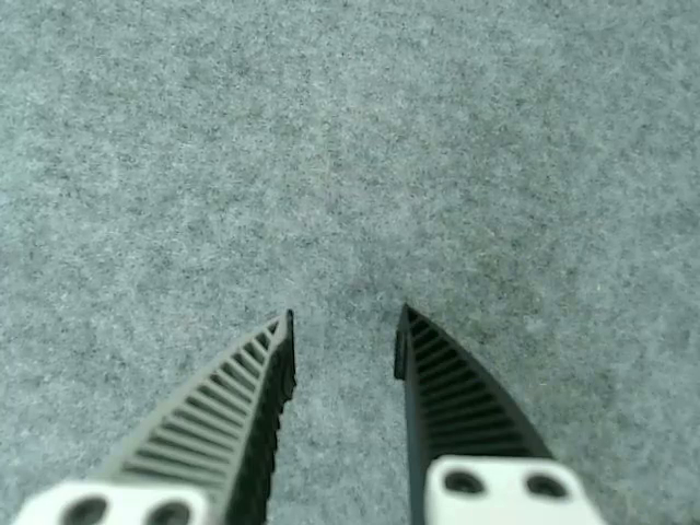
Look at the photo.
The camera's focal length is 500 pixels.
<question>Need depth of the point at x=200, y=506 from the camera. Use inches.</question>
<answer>approx. 2.7 in</answer>
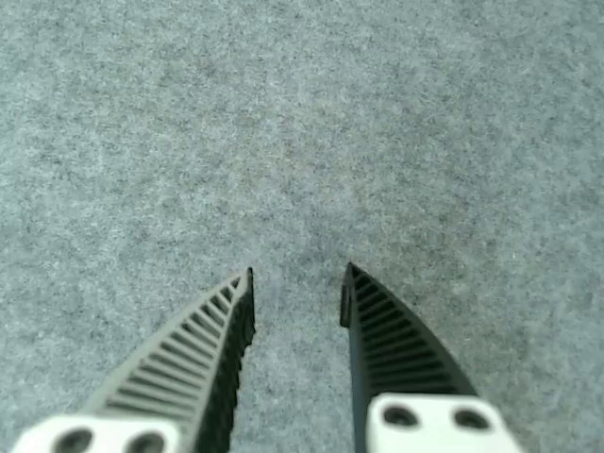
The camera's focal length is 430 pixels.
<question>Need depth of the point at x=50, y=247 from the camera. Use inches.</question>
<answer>approx. 7.1 in</answer>
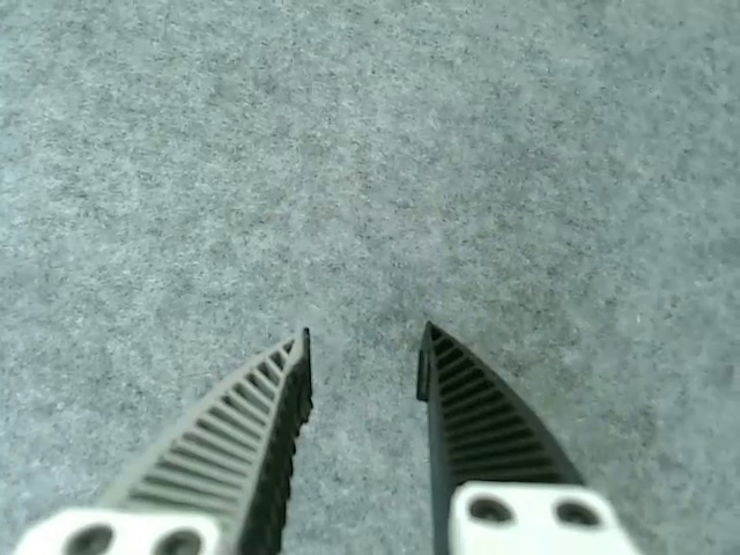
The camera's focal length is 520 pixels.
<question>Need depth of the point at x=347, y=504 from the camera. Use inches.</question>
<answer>approx. 7.2 in</answer>
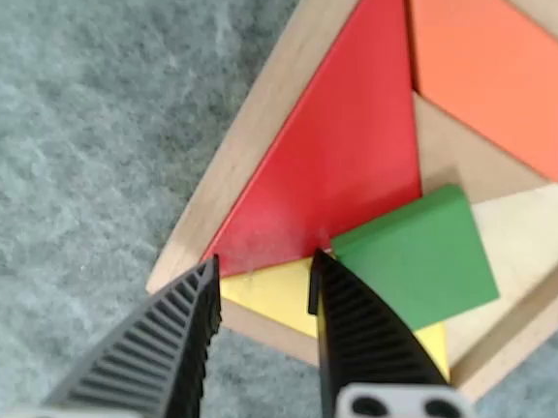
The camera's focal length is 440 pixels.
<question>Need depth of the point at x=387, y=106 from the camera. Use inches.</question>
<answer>approx. 3.9 in</answer>
